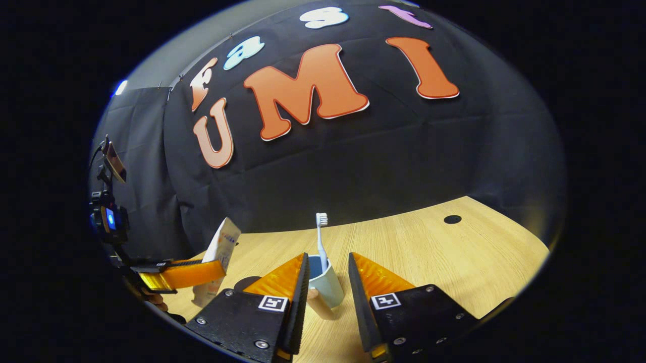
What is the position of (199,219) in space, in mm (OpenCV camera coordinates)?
(-621, 188, 615)

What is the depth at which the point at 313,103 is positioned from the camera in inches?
16.21

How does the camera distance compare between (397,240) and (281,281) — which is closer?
(281,281)

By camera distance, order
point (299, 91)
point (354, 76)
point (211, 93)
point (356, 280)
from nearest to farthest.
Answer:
point (356, 280), point (354, 76), point (299, 91), point (211, 93)

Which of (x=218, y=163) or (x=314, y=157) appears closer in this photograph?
(x=314, y=157)

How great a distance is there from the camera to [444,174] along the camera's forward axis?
399mm

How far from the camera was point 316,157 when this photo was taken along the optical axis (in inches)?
18.88

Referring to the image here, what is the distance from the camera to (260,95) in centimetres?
42.9

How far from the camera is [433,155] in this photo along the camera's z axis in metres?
0.388

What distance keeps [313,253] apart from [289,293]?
13.87 inches

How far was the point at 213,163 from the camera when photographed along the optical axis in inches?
23.44

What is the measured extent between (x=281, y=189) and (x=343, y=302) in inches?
17.58

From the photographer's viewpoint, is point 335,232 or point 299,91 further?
point 335,232

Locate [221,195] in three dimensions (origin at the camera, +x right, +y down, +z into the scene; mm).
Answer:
(-479, 51, 654)

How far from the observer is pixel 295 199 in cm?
55.8

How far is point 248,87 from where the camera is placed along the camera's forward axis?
0.424 m

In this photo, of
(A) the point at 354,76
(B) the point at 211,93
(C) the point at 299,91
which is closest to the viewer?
(A) the point at 354,76

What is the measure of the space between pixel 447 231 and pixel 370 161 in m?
0.307

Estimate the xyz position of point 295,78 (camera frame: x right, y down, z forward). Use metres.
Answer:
(-0.084, -0.369, 0.386)

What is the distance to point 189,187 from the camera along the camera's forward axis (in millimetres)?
612

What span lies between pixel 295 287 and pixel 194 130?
2.845ft

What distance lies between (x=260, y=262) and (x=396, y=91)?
2.239ft

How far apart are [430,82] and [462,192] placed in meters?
0.410
